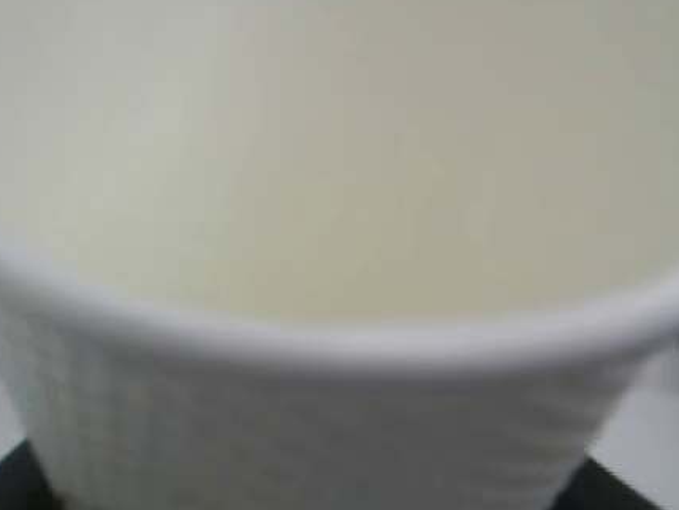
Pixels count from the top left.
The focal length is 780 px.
<question>Taking depth into account, what's the distance between the surface at (608, 482) and the surface at (610, 455)?
A: 14.1 cm
B: 20.0 cm</question>
<answer>B</answer>
<question>From where this photo was taken, how far away is the surface at (641, 387)?
A: 54.5 cm
B: 17.1 cm
C: 30.5 cm
D: 9.6 cm</question>
<answer>C</answer>
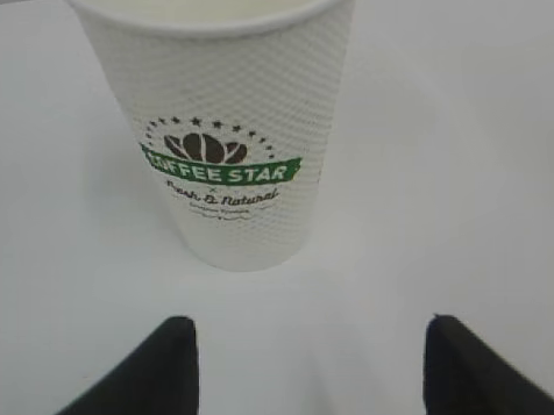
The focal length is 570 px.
<question>Taking depth into account, what's the distance between the surface at (38, 369) and the surface at (52, 399)?</question>
<answer>1.5 cm</answer>
<question>From where this photo was taken, how far away is the surface at (260, 251)?
A: 23.4 cm
B: 39.1 cm</question>
<answer>A</answer>
